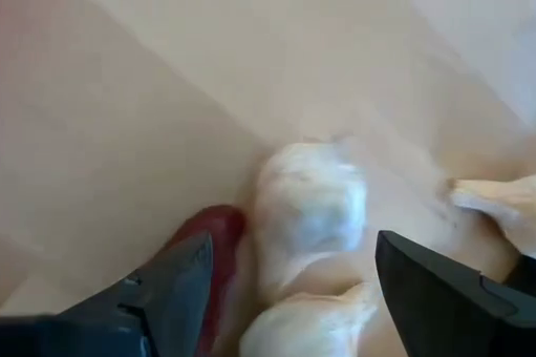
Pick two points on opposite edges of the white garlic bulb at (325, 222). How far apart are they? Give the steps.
Real size ≈ 4.1 cm
Endpoints: (253, 222), (364, 222)
Apparent size = 364 - 253 = 111 px
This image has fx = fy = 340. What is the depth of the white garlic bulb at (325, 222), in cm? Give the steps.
Depth = focal length * real size / apparent size = 340 * 4.1 / 111 = 12.6 cm
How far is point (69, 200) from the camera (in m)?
0.135
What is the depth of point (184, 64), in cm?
14.0
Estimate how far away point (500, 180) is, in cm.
17.1
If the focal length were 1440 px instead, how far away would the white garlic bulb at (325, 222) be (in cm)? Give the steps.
Depth = focal length * real size / apparent size = 1440 * 4.1 / 111 = 53.2 cm
